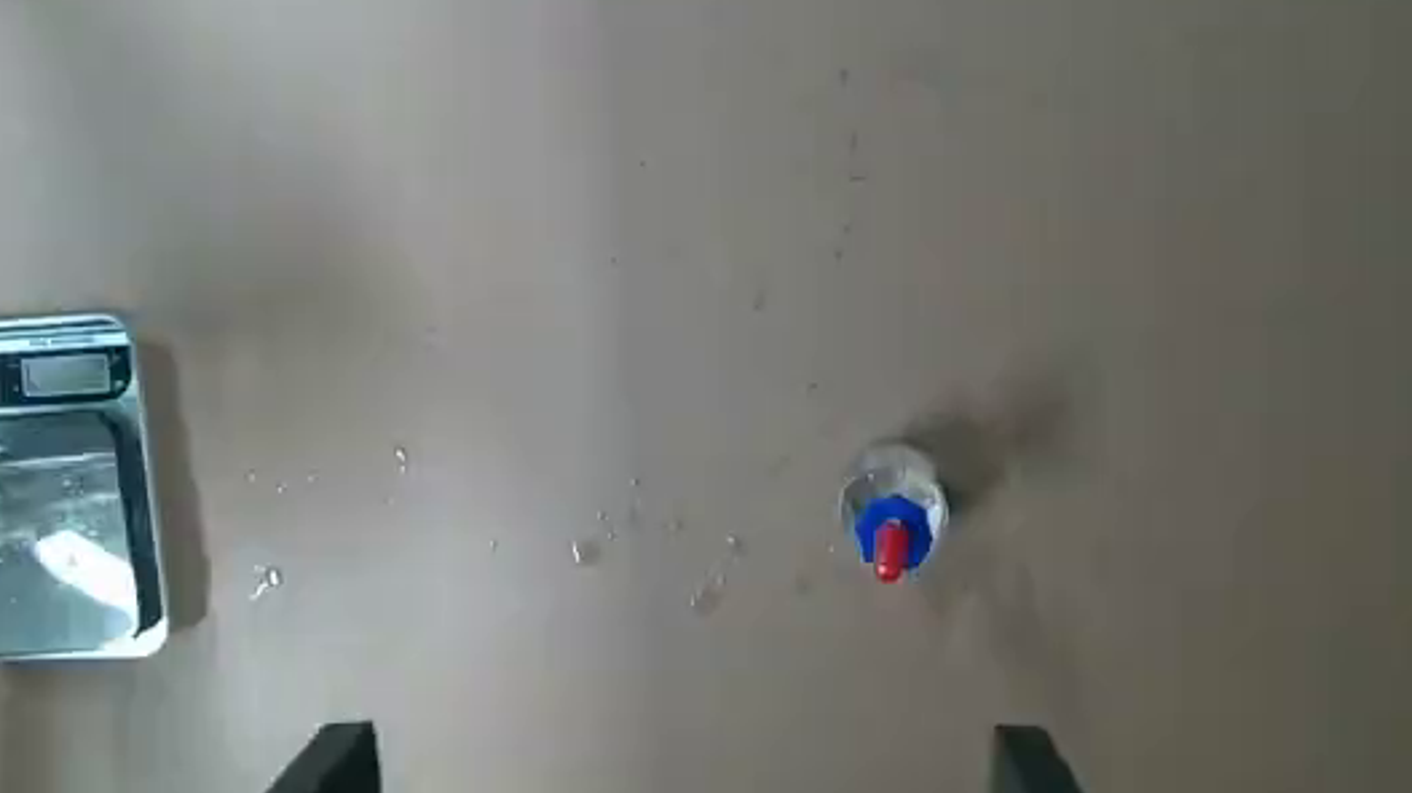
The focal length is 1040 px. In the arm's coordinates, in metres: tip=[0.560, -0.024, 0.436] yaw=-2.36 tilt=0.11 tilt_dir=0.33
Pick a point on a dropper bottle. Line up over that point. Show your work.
Dropper bottle: at (893, 521)
Where the gripper would land: (816, 419)
Offset right in the image ≈ 0.040 m
Offset up in the image ≈ -0.034 m
Image right, in the arm's axes = (cos(yaw), sin(yaw)) = (cos(-2.36), sin(-2.36)) = (-0.710, -0.704)
Image up, in the arm's axes = (-sin(yaw), cos(yaw)) = (0.704, -0.710)
Move = offset right · image right + offset up · image up = 0.040 · (-0.710, -0.704) + (-0.034) · (0.704, -0.710) = (-0.052, -0.004) m
Goal = tip + move = (0.560, -0.024) + (-0.052, -0.004) = (0.508, -0.028) m
Distance to move = √((-0.052)² + (-0.004)²) = 0.052 m
Already lined up (within 0.02 m)? 0.052 ≥ 0.02, so no
